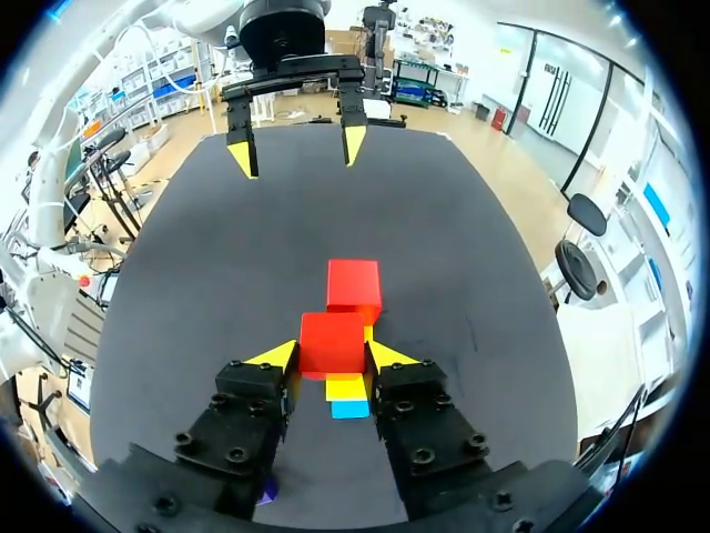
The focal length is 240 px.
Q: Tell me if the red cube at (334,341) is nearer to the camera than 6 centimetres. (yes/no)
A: No.
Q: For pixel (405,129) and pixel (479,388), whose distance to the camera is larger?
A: Pixel (405,129).
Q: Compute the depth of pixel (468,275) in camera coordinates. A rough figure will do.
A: 28 centimetres.
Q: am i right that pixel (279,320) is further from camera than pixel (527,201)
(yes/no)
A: No.
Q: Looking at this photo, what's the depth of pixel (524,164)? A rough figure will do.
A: 230 centimetres.
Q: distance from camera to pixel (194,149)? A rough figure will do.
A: 46 centimetres.
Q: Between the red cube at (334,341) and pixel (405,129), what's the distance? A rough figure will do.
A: 61 centimetres.
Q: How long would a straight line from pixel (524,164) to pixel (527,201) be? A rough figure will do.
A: 110 centimetres.
